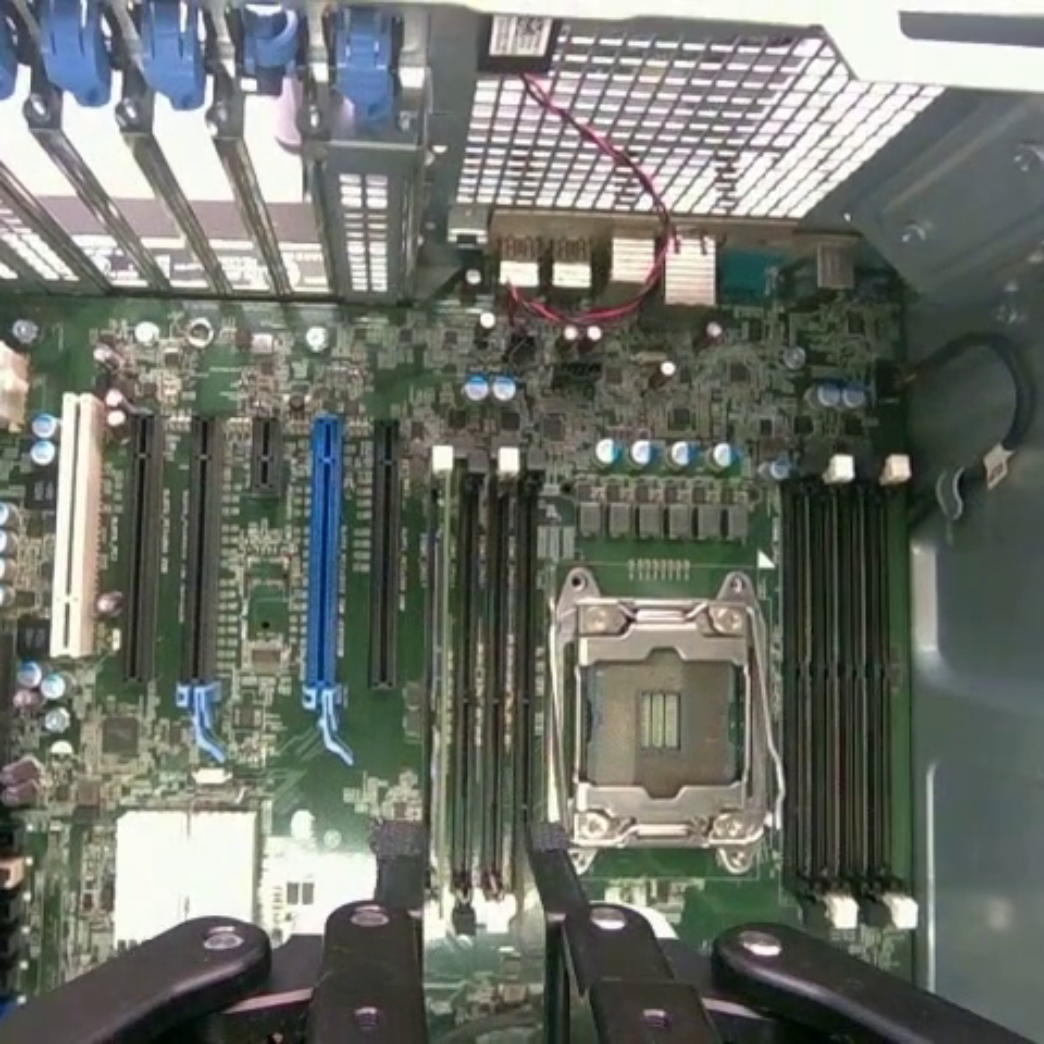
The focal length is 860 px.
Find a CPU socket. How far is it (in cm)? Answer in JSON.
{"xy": [660, 723], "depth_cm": 29.4}
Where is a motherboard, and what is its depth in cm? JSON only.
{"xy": [462, 566], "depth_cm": 29.6}
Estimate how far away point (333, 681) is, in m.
0.286
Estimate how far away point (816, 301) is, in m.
0.300
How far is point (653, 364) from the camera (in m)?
0.304
